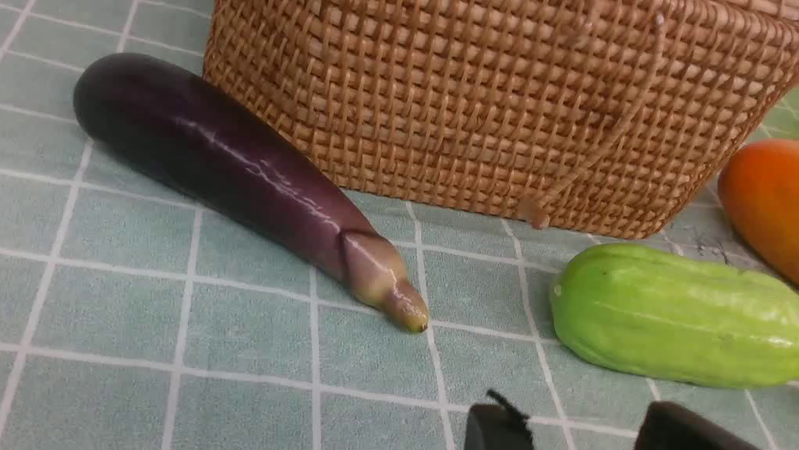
To crop this photo so the dark purple aubergine stays in but the bright green ridged pod is cut off, which side should I trim from, right or left?
right
If only the left half of the picture were blacked out, would the bright green ridged pod be mostly blacked out too?
no
In a top-to-bottom list of what's in the photo, would the dark purple aubergine be placed after the bright green ridged pod?
no
